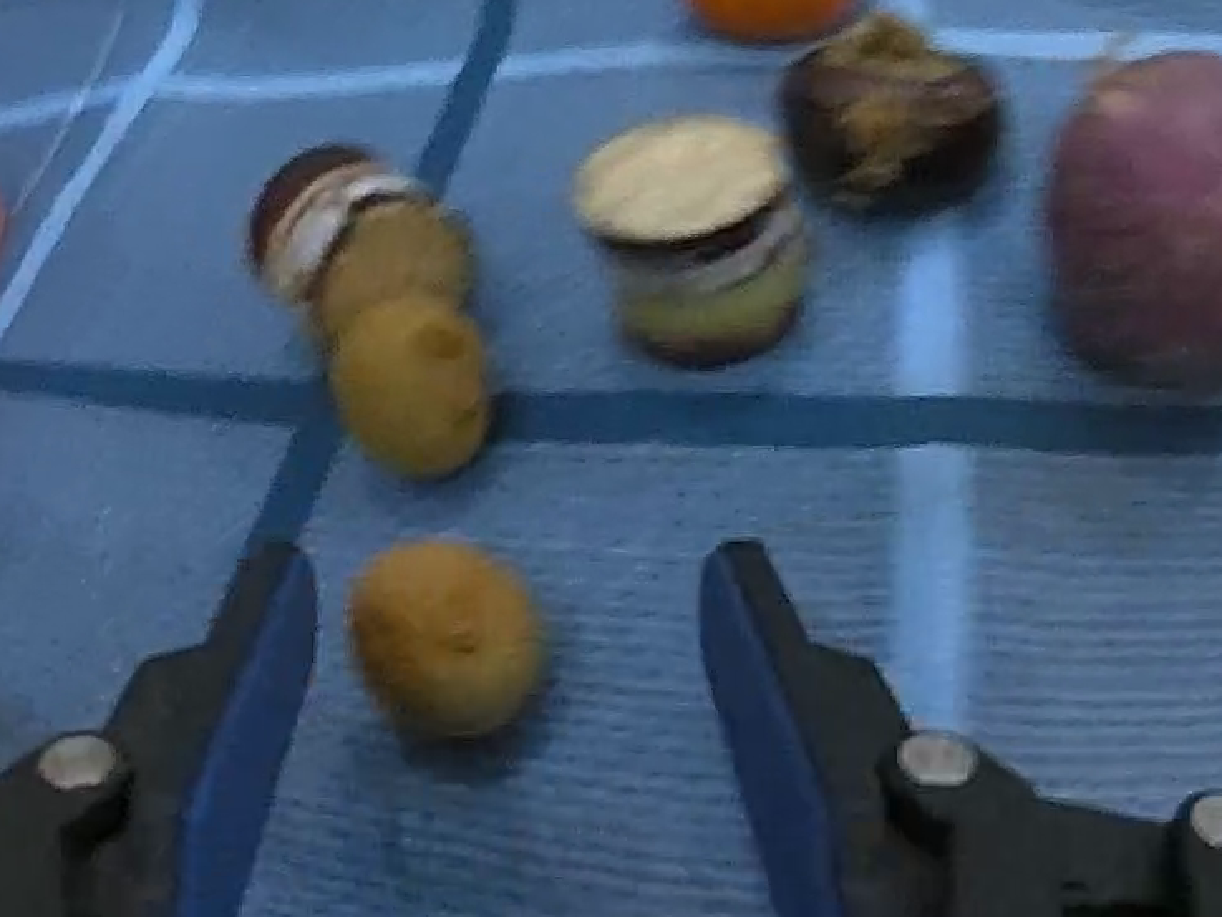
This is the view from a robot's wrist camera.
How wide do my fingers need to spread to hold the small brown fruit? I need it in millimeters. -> 26
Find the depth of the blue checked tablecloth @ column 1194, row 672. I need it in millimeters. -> 107
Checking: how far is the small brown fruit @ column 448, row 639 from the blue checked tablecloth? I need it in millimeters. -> 102
